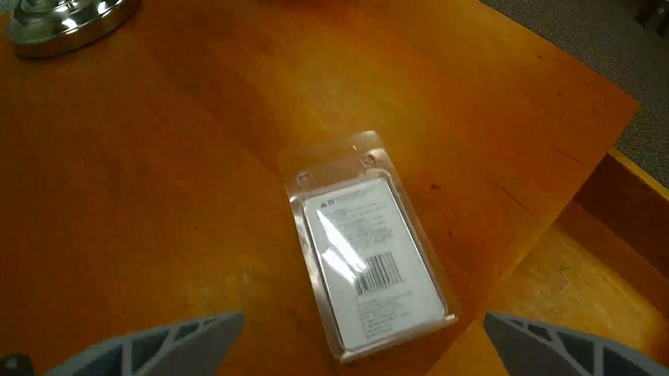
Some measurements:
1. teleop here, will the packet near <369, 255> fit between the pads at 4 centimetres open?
No
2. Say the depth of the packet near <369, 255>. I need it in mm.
214 millimetres
